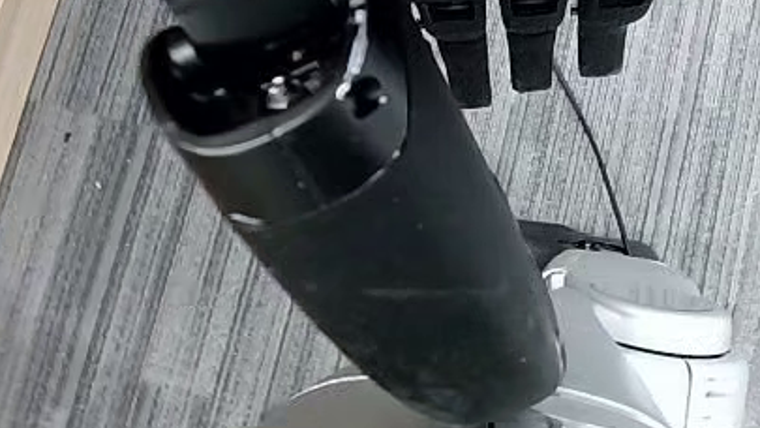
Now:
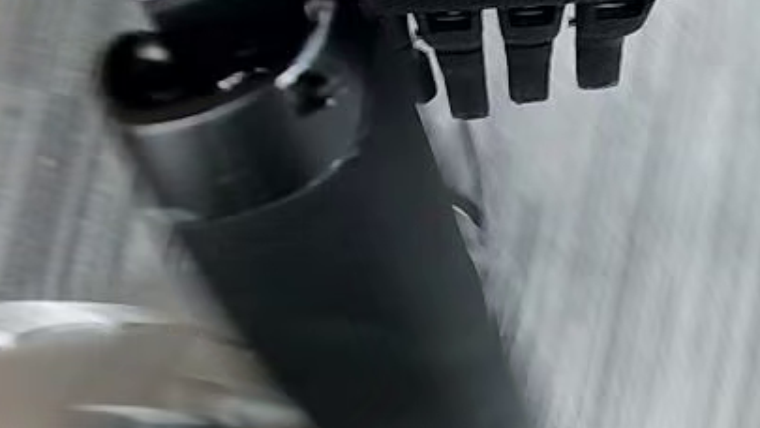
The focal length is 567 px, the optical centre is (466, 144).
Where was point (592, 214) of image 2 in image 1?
[642, 240]
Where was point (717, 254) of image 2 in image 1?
out of view
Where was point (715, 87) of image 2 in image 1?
out of view
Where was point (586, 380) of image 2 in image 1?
hidden
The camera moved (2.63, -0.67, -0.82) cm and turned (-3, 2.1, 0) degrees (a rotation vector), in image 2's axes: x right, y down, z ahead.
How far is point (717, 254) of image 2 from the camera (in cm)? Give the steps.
In image 1: out of view, so can't triangulate
Depth ≈ 60.5 cm
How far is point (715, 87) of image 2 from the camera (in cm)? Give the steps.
In image 1: out of view, so can't triangulate
Depth ≈ 61.6 cm
